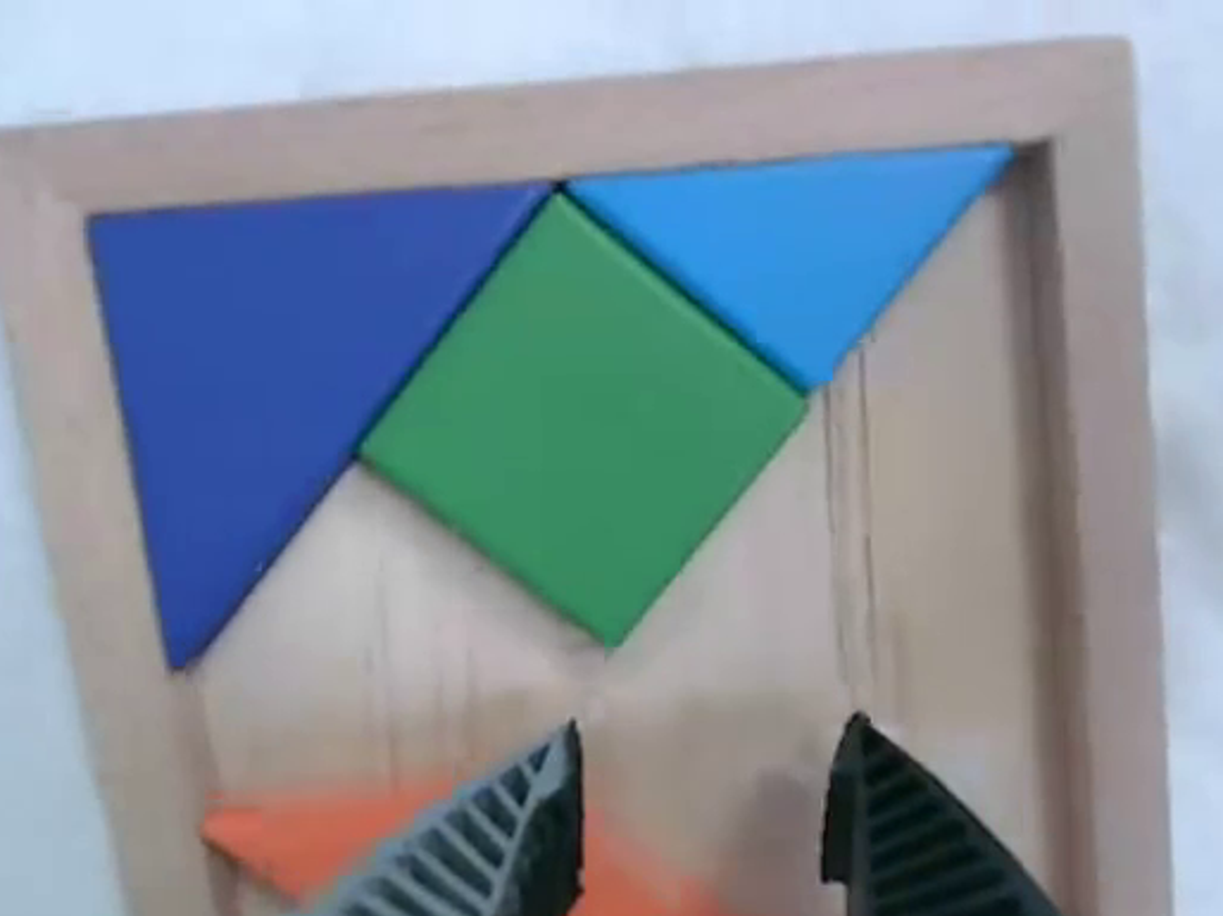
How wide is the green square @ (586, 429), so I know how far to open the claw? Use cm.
3.8 centimeters.
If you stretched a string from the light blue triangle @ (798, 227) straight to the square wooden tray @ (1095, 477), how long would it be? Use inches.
1.8 inches.
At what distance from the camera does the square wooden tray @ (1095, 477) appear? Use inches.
5.1 inches.
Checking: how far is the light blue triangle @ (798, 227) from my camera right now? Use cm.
12.3 centimeters.
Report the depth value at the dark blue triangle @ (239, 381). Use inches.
4.8 inches.
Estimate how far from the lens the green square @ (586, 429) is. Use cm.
12.5 centimeters.
